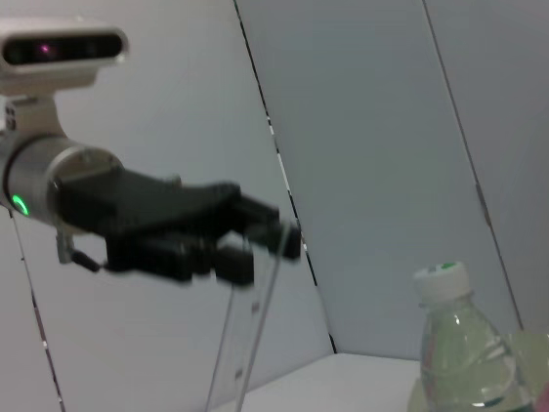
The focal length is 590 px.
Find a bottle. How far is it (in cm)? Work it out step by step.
Pixel: (470, 372)
Edges: (421, 355), (499, 334)
Span in pixels = sqrt((499 - 421)^2 + (355 - 334)^2) = 81 px
True span ≈ 4.7 cm
Distance = focal length * true span / span in pixels = 590 * 4.7 / 81 = 34.2 cm
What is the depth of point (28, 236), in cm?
80.2
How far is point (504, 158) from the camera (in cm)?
60.8
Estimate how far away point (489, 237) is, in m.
0.646
